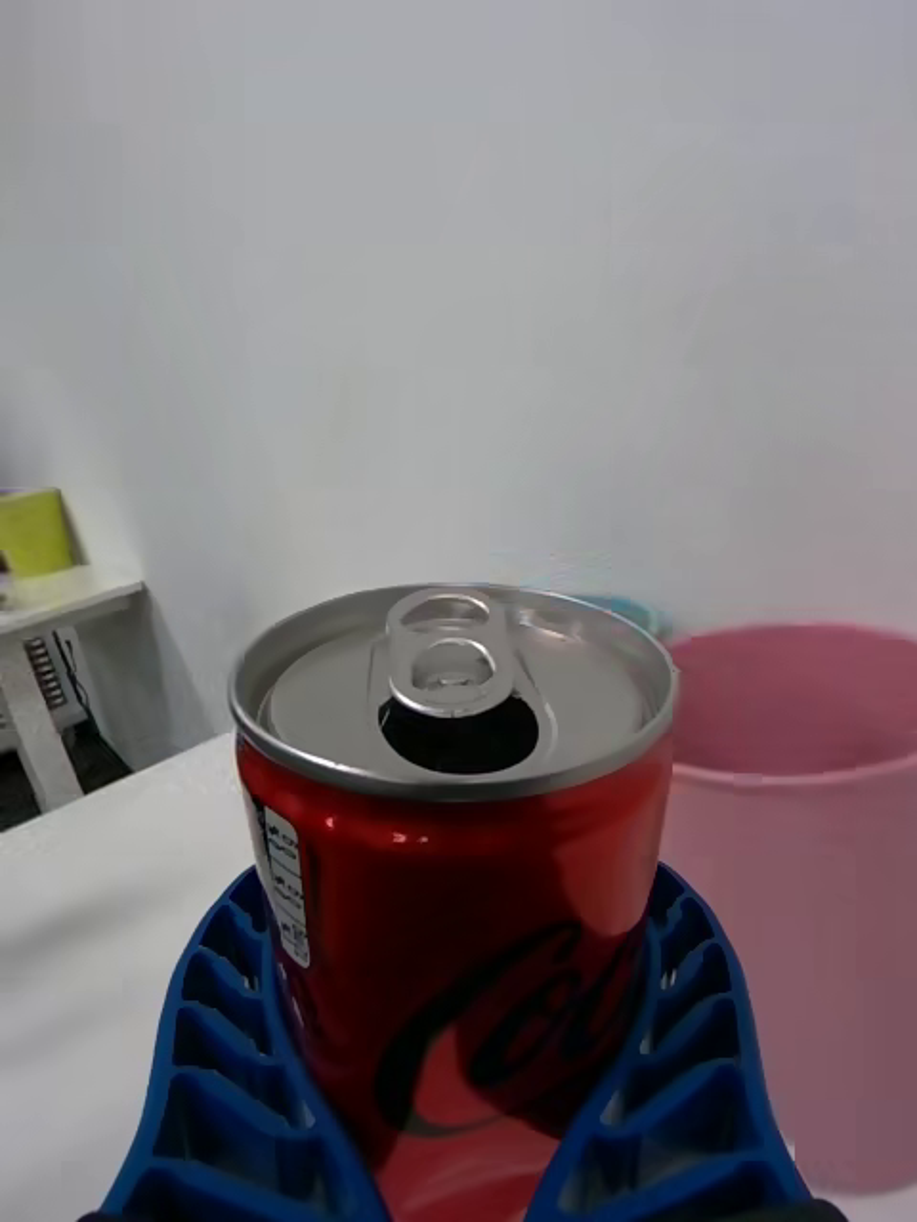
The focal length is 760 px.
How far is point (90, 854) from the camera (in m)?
0.781
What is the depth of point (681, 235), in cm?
40.2
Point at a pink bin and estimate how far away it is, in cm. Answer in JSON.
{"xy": [812, 842], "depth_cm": 28.0}
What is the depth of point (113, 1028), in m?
0.533
